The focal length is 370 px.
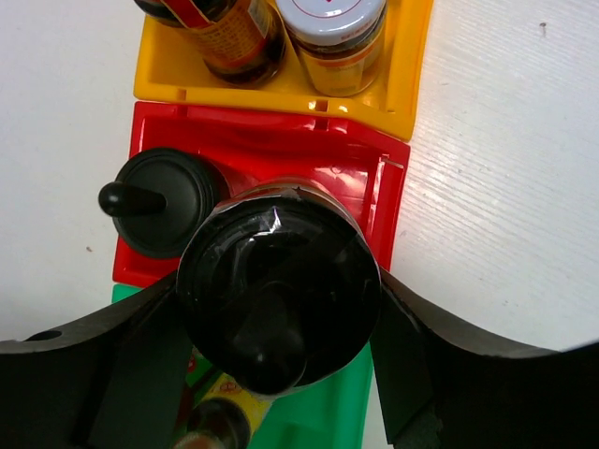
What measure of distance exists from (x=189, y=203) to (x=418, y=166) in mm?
175

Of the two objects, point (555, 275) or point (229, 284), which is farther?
point (555, 275)

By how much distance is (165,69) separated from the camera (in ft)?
0.782

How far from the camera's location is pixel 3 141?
0.344 m

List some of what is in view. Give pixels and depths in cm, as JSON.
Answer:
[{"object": "silver-capped jar", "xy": [332, 32], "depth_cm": 18.7}, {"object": "red bin", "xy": [282, 151], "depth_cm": 27.4}, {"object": "yellow bin", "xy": [402, 94], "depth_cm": 23.4}]

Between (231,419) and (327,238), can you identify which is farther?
(231,419)

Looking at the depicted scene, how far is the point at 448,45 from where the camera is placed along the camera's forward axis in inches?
10.58

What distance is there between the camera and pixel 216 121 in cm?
22.5

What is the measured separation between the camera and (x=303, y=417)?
0.300 meters

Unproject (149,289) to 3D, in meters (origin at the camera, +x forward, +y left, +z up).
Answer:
(0.108, 0.045, -0.018)

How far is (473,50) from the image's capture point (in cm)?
26.6

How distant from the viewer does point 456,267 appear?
276 millimetres

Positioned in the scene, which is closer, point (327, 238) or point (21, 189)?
point (327, 238)

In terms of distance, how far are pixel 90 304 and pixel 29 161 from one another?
14.6 centimetres

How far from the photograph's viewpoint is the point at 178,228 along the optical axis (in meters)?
0.193

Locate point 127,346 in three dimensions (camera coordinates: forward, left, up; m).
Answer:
(0.080, 0.038, -0.026)

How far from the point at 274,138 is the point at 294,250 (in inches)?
5.87

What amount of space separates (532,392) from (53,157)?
0.396m
